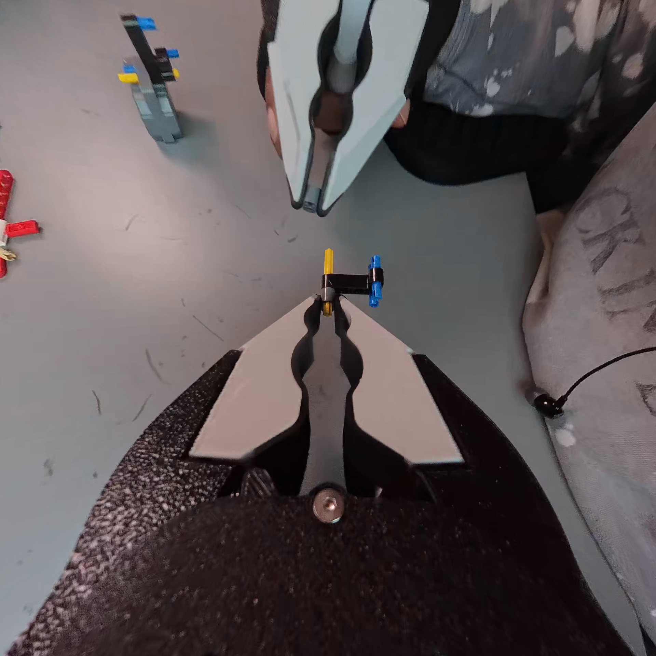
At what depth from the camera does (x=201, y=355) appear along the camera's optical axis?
0.558 ft

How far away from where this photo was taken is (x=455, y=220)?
22.9 cm

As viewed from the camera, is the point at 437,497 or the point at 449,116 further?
the point at 449,116

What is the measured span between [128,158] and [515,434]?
0.34 metres

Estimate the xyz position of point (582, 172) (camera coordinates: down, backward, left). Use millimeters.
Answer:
(-150, -266, -246)

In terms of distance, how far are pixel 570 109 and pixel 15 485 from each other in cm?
48.1

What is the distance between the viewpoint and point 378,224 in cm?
22.0

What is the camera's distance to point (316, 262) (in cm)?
20.3

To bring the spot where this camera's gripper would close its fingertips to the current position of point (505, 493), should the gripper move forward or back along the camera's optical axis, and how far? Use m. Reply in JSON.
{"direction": "back", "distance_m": 0.095}

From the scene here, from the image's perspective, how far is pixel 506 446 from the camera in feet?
0.22

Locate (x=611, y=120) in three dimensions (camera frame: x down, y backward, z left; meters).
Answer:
(-0.181, -0.239, -0.246)

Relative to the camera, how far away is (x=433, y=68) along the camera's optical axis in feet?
0.71

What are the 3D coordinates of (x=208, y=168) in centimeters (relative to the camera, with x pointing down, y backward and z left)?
(-12.8, -22.1, 9.6)

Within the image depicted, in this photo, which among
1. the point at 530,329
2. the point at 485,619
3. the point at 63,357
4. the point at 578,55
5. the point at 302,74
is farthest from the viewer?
the point at 578,55

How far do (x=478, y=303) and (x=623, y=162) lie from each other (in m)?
0.12

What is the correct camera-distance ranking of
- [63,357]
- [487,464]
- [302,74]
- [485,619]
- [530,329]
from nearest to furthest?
[485,619] → [487,464] → [302,74] → [63,357] → [530,329]

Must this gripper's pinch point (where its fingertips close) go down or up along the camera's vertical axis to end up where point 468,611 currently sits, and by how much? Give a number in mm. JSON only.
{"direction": "down", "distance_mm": 56}

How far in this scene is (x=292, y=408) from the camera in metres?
0.08

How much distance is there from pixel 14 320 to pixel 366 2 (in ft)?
0.86

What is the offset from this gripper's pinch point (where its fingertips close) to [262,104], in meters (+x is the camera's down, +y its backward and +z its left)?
(-0.190, -0.099, 0.060)

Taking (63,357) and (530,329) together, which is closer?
(63,357)

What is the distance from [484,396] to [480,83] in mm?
251

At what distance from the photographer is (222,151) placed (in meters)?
0.23

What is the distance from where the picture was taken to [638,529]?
142 mm

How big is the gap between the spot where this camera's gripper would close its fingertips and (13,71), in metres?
0.34

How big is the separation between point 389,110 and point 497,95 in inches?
7.25

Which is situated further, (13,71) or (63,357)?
(13,71)
